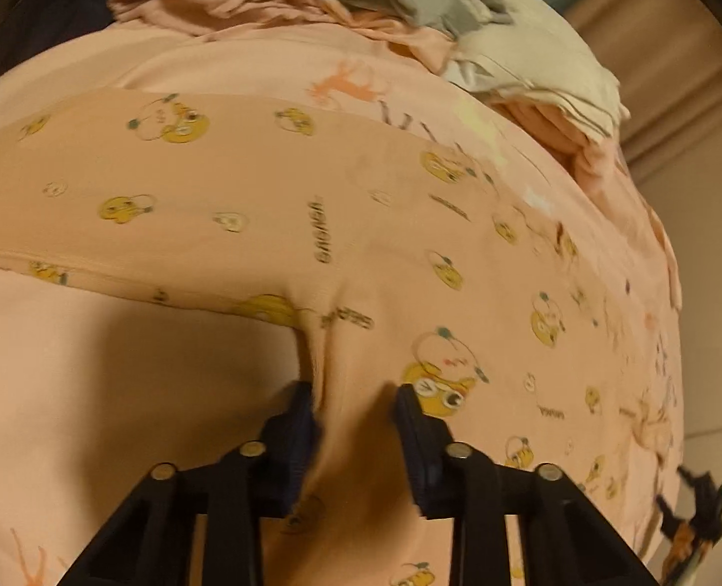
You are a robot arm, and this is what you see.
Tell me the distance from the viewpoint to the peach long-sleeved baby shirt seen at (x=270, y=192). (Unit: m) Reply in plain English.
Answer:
I'd estimate 0.142 metres.
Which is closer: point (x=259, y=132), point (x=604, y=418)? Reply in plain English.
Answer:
Should be point (x=259, y=132).
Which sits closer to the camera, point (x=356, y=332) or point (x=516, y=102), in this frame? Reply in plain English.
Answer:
Point (x=356, y=332).
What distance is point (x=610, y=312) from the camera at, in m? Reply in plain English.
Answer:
It's about 0.280 metres away.
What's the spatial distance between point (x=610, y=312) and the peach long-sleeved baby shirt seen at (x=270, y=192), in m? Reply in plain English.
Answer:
Just about 0.375 metres.
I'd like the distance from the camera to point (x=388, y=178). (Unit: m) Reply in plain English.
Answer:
About 0.185 metres from the camera.
